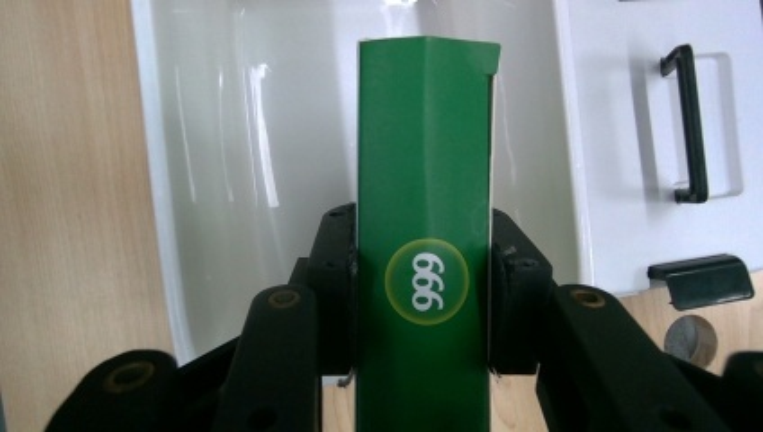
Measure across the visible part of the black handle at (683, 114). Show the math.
Actual size: about 10.3 cm
Endpoints: (675, 47), (694, 202)
Apparent size = sqrt((694 - 675)^2 + (202 - 47)^2) = 156 px
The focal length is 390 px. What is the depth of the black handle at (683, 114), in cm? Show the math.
Depth = focal length * actual size / apparent size = 390 * 10.3 / 156 = 25.8 cm
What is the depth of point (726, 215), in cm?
29.4
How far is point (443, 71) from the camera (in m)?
0.081
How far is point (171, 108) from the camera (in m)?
0.167
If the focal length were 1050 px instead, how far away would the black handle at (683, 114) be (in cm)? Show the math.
Depth = focal length * actual size / apparent size = 1050 * 10.3 / 156 = 69.3 cm
